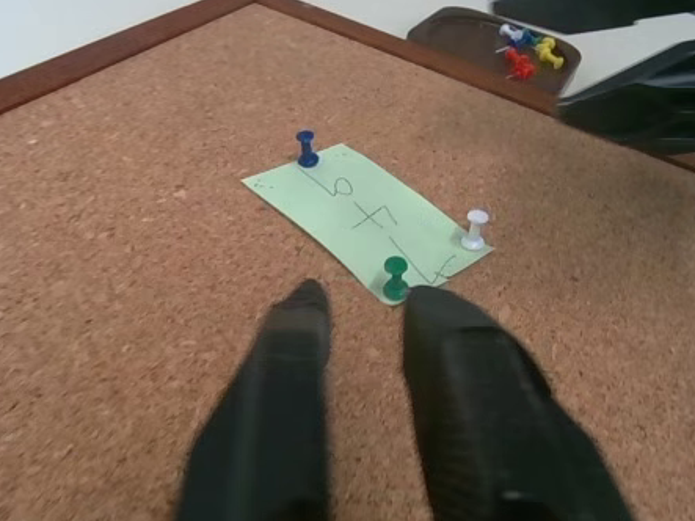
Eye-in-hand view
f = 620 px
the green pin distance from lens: 180 mm
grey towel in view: No
